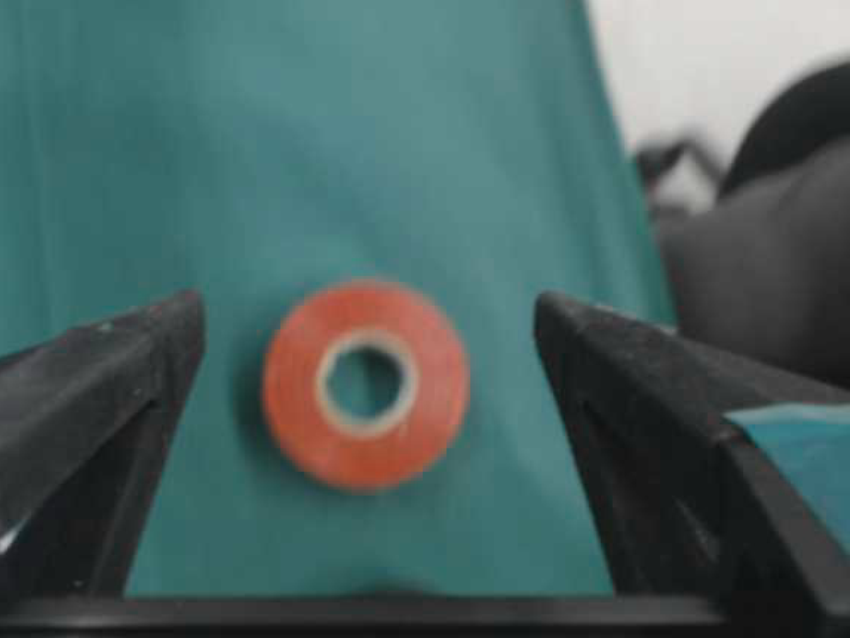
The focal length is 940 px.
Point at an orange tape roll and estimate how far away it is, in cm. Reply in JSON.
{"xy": [361, 456], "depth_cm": 33.8}
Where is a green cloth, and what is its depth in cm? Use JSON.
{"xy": [258, 117], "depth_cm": 37.3}
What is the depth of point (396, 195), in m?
0.38
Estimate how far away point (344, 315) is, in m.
0.35
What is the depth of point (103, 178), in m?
0.36
